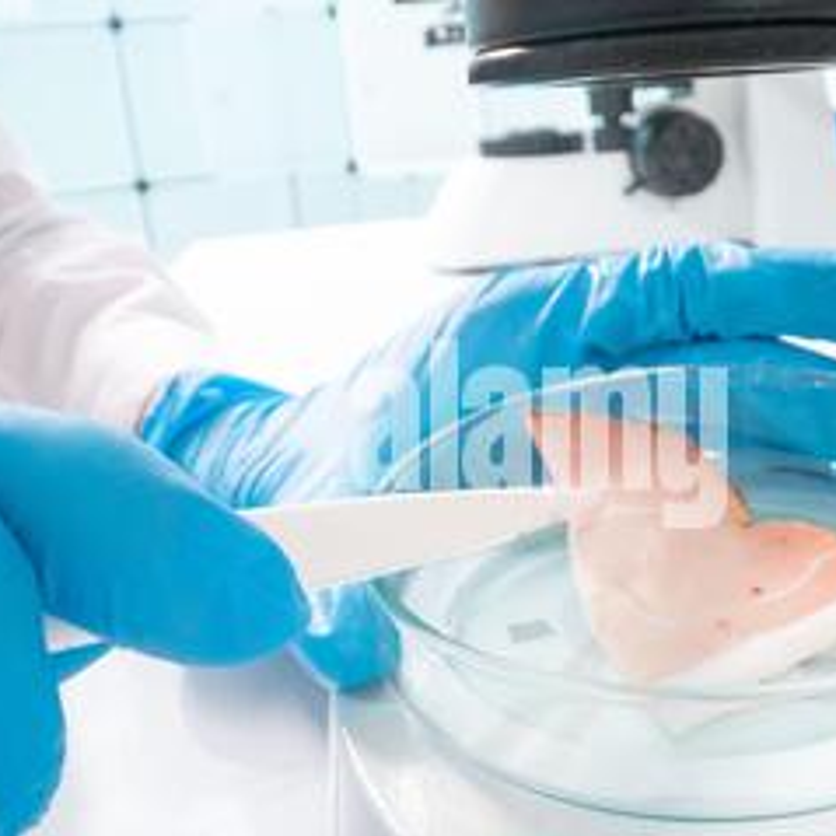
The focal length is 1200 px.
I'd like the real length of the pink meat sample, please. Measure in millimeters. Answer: 59 mm.
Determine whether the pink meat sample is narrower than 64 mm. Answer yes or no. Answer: Yes.
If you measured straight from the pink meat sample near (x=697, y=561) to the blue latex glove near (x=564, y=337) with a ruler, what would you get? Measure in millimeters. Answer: 67 mm.
